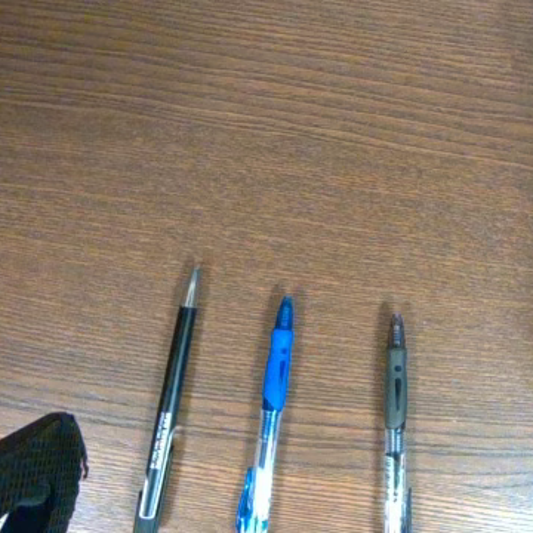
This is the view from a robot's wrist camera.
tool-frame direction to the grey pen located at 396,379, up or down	down
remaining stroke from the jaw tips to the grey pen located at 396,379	12 cm
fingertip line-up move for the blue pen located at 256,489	3 cm left, 14 cm down
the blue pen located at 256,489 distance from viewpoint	24 cm
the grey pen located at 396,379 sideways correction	4 cm right
